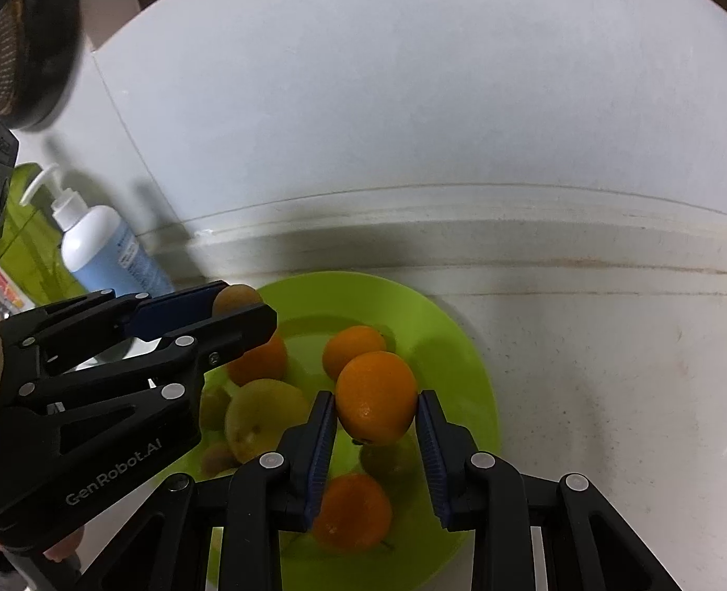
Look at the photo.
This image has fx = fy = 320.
Measured in 3D, the distance from the orange at pixel (377, 398) to the brown fruit at pixel (234, 298) is 8.2 cm.
The distance between the camera and point (415, 229) comes out to 22.1 cm.
From the look of it, point (570, 324) is 18.7 cm from the camera.
The orange at pixel (377, 398) appears at a camera distance of 10.4 cm.
In the depth comparison of point (137, 343) and the brown fruit at pixel (234, 298), the closer one is the brown fruit at pixel (234, 298).
The depth at point (546, 261) is 21.9 cm.
